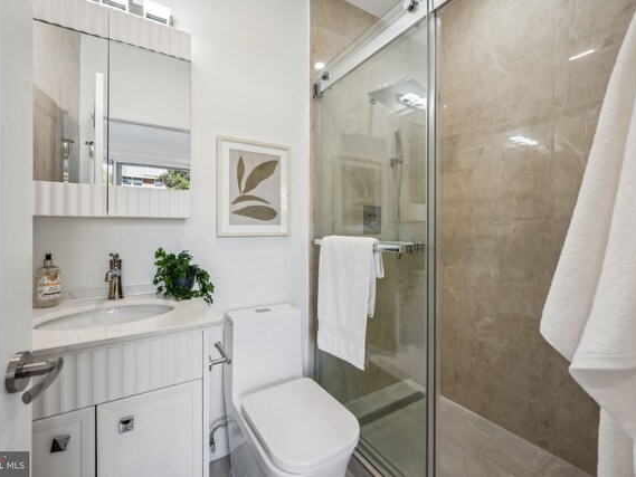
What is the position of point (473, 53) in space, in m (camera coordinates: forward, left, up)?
(1.80, -0.93, 1.12)

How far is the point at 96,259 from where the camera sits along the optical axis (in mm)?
1186

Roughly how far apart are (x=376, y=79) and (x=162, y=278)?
1.31 metres

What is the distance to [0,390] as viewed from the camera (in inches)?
16.4

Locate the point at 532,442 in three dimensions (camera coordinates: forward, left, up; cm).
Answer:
(155, -110, -105)

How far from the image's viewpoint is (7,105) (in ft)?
1.44

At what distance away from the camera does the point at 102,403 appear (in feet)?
2.76

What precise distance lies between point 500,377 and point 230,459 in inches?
59.5

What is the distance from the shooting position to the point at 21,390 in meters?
0.46

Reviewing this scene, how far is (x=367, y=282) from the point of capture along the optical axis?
4.17 feet

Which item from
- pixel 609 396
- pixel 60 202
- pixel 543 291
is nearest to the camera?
pixel 609 396

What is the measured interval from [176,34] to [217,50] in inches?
8.3

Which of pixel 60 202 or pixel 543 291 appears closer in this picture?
pixel 60 202

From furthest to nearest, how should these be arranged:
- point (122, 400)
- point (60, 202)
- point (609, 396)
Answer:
point (60, 202) → point (122, 400) → point (609, 396)

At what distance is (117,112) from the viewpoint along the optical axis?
1172 millimetres

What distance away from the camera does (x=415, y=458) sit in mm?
1174

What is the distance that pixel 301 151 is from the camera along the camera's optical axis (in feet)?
5.60

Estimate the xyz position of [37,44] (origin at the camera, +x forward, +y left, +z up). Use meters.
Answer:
(1.01, 0.99, 0.69)

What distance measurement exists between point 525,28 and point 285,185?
149 cm

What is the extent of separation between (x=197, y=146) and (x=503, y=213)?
165 centimetres

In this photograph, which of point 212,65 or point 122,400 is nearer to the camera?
point 122,400

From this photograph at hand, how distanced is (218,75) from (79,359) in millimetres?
1320
